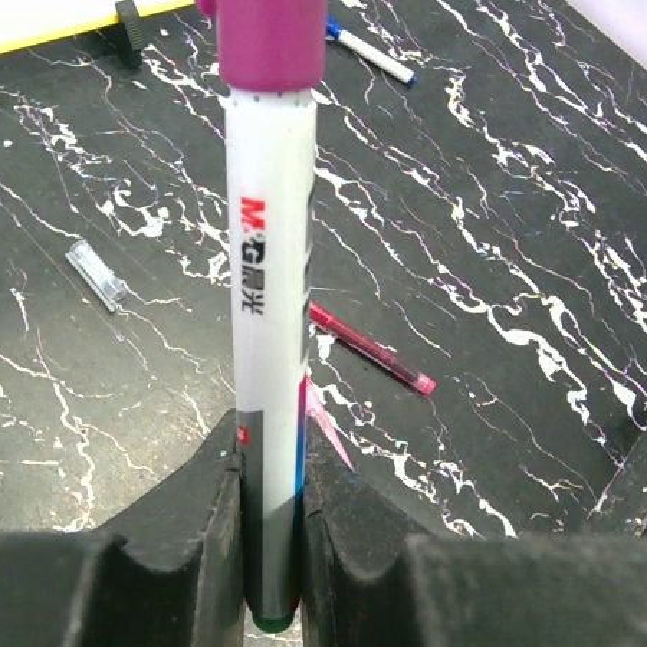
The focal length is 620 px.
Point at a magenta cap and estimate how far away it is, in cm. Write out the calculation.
Location: (273, 36)
Endpoints: (217, 46), (325, 46)
Apparent span = 325 - 217 = 108 px
Physical span ~ 1.1 cm
Depth = focal length * physical span / apparent span = 620 * 1.1 / 108 = 6.3 cm
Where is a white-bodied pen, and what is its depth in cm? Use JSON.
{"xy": [271, 331], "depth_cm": 7.9}
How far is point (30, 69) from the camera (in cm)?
40.9
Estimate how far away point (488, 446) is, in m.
0.385
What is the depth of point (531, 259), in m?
0.463
